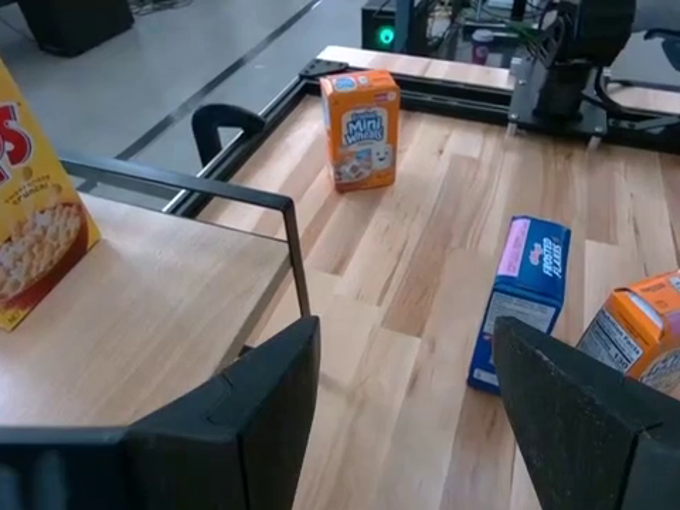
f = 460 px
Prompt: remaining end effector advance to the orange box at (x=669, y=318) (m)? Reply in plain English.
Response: The axial distance from the jaws to the orange box at (x=669, y=318) is 0.135 metres.

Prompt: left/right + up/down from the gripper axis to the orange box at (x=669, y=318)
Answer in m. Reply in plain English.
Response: Aligning the claw with the orange box at (x=669, y=318) in the gripper's own frame takes 0.158 metres to the right and 0.064 metres down.

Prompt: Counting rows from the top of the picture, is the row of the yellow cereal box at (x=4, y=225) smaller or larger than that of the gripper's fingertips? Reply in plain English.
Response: The row number is smaller for the yellow cereal box at (x=4, y=225).

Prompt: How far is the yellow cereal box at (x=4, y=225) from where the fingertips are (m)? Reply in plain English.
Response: From the fingertips, the distance to the yellow cereal box at (x=4, y=225) comes to 0.209 metres.

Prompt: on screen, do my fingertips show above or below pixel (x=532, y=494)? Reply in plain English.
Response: In the shot, the fingertips are above pixel (x=532, y=494).

